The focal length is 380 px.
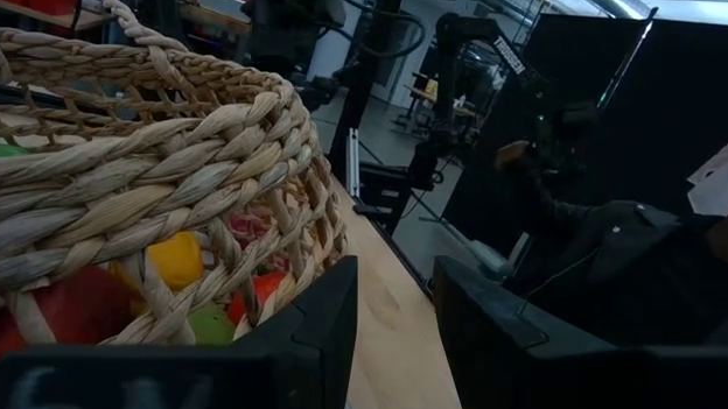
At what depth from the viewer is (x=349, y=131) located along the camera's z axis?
2.726ft

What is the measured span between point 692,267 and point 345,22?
57.3 centimetres

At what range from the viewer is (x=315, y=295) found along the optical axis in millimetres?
77

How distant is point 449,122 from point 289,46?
408 millimetres

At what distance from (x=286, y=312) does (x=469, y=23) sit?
0.759 metres

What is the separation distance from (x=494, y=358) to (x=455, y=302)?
0.060 feet

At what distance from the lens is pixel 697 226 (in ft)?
1.705

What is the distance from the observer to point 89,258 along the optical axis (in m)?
0.085

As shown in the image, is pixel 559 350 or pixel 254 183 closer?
pixel 559 350

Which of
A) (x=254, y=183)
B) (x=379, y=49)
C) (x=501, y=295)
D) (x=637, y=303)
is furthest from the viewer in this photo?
(x=379, y=49)

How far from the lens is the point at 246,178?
0.358 ft

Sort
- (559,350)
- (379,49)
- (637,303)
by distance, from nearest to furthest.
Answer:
(559,350), (637,303), (379,49)

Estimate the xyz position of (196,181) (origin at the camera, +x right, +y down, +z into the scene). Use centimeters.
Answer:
(-4.5, -0.6, 10.1)

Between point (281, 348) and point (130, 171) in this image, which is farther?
point (130, 171)

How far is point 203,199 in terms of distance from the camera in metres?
0.098

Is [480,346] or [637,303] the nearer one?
[480,346]

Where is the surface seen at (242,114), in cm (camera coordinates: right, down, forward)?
(-3.5, -2.5, 10.7)

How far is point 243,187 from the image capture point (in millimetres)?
107

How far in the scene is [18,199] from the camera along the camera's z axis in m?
0.080

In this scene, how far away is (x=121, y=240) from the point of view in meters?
0.088

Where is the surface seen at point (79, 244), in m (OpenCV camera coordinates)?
(-0.065, 0.009, 0.086)

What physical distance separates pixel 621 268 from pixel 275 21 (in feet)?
1.964
